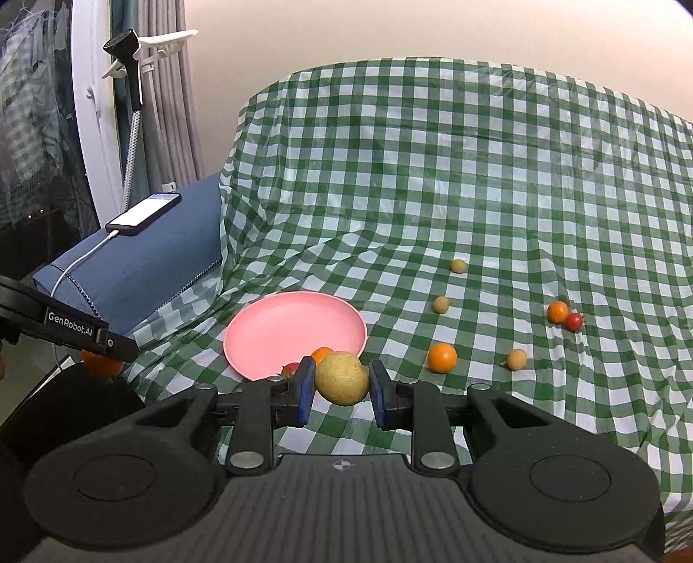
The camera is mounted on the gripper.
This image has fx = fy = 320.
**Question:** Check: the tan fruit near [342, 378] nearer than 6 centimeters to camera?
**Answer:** Nope.

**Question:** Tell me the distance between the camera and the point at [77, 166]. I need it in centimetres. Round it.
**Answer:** 132 centimeters.

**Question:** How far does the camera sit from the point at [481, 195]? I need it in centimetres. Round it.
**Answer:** 66 centimeters.

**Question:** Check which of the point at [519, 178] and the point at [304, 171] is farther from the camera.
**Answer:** The point at [304, 171].

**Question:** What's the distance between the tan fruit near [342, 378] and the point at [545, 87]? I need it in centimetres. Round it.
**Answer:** 83 centimeters.

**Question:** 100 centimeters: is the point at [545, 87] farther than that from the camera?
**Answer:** Nope.

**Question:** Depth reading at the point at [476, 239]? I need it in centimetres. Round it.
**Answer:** 64 centimeters.

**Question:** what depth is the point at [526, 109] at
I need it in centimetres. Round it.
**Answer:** 59 centimeters.

